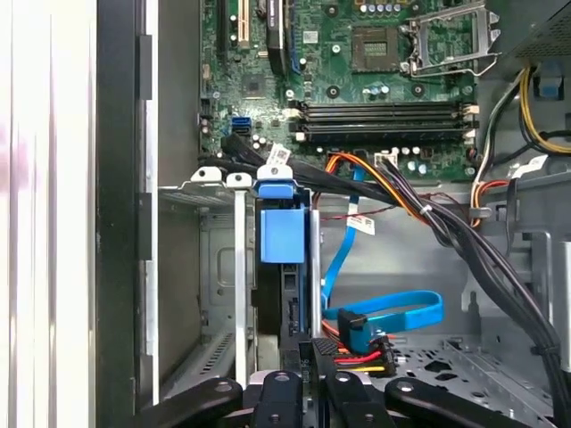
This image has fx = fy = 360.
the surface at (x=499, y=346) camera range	281 mm
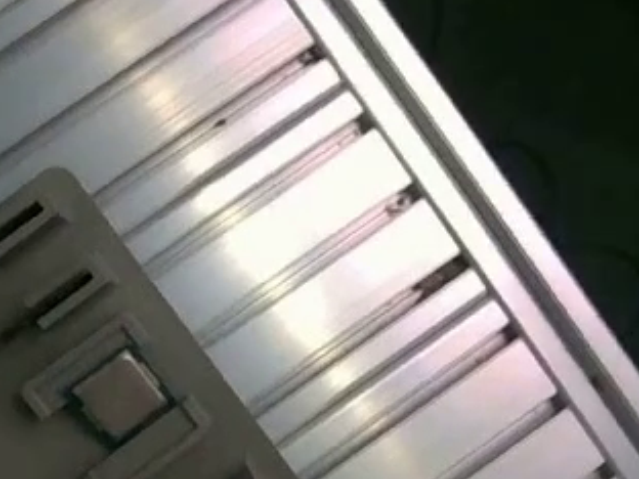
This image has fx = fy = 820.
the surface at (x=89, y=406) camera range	339 mm
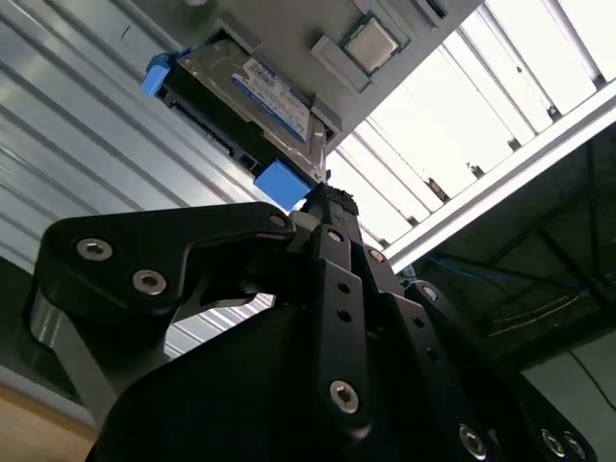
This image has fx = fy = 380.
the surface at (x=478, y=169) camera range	374 mm
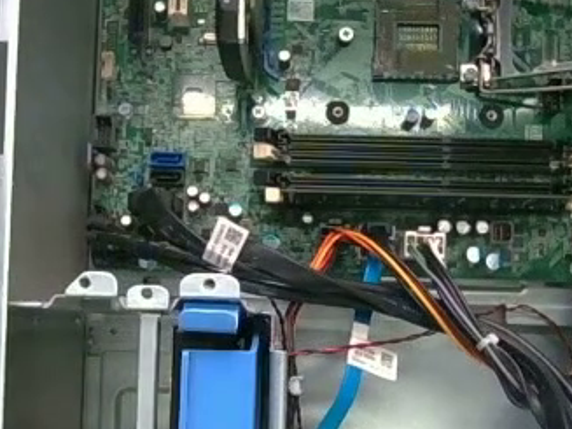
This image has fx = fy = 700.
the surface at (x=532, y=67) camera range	352 mm
